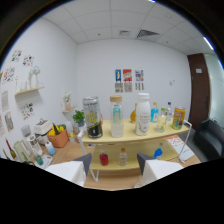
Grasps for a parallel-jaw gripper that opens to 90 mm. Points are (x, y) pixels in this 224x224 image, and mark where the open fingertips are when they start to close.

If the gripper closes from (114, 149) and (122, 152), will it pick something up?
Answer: No

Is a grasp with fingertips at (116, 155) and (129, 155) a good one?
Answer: Yes

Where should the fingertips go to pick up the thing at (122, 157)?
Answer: [[116, 155], [130, 154]]

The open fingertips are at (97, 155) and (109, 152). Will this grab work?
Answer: Yes

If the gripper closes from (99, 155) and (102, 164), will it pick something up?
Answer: No

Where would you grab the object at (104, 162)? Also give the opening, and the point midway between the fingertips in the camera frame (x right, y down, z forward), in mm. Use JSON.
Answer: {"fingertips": [[97, 155], [108, 153]], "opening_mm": 50, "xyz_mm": [-39, 185, 352]}

